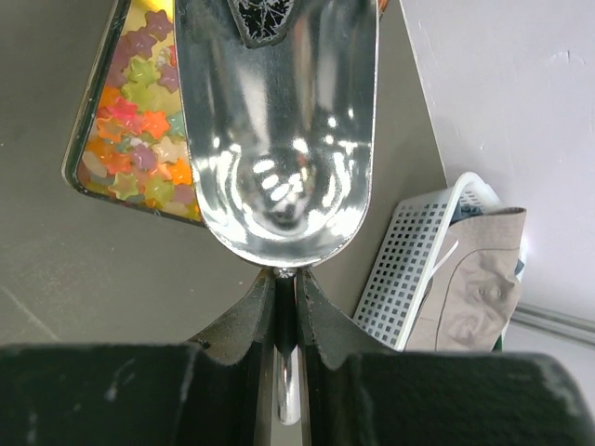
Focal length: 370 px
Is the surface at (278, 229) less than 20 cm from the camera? Yes.
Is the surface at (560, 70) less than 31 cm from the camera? No.
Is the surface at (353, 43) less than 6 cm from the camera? No.
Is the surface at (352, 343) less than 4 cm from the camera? No.
